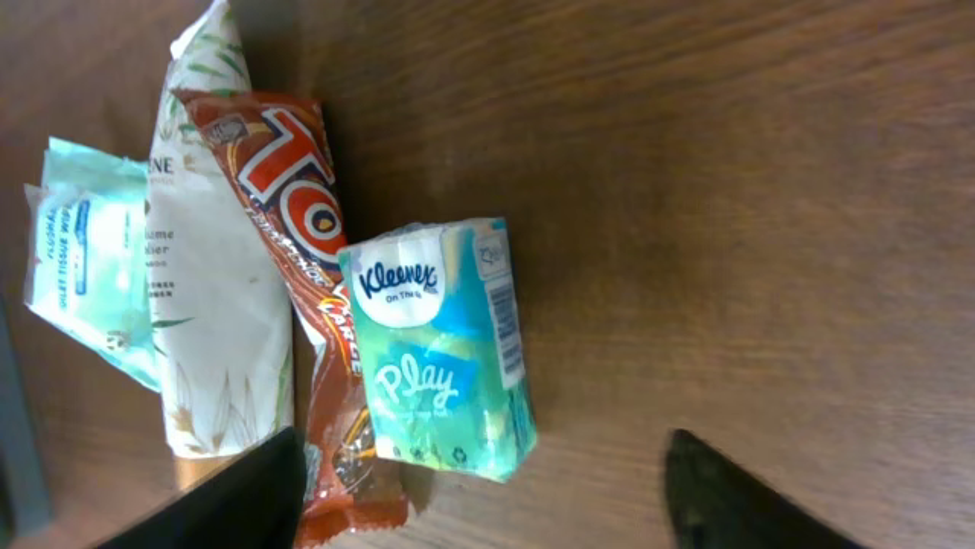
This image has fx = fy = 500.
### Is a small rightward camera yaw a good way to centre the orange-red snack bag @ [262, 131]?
no

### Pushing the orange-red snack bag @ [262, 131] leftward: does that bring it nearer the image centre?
no

